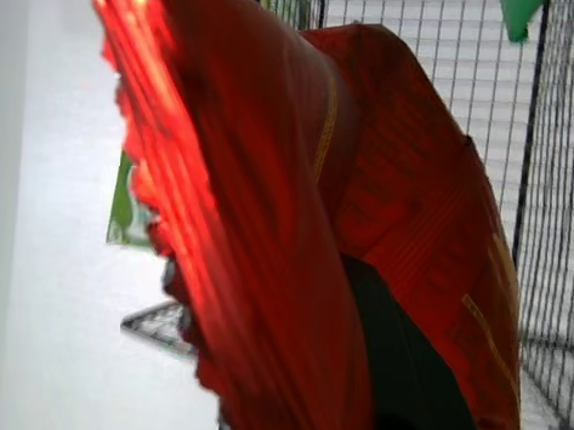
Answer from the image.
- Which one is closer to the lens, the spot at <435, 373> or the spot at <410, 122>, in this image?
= spot at <435, 373>
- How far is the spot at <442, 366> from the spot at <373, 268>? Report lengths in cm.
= 1.8
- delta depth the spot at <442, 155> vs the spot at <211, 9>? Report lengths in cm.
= 6.0
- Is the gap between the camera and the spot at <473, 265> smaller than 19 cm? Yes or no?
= yes
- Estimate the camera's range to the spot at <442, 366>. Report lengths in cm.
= 6.9
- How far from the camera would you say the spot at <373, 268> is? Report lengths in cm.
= 7.9
